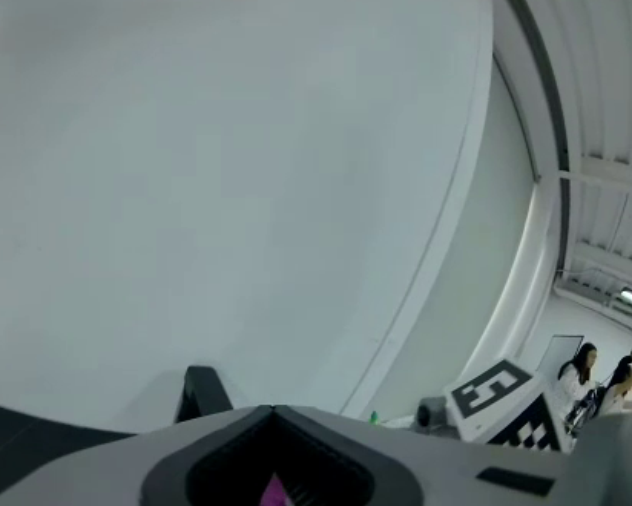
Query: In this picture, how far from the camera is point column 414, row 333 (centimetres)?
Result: roughly 99.2 centimetres
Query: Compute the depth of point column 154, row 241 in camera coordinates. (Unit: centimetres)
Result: roughly 23.7 centimetres
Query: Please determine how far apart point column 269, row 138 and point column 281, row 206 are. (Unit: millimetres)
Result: roughly 91 millimetres
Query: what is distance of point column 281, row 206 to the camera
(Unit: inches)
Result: roughly 12.6 inches
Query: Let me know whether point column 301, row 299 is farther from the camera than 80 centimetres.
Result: no
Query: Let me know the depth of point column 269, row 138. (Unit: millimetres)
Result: roughly 294 millimetres
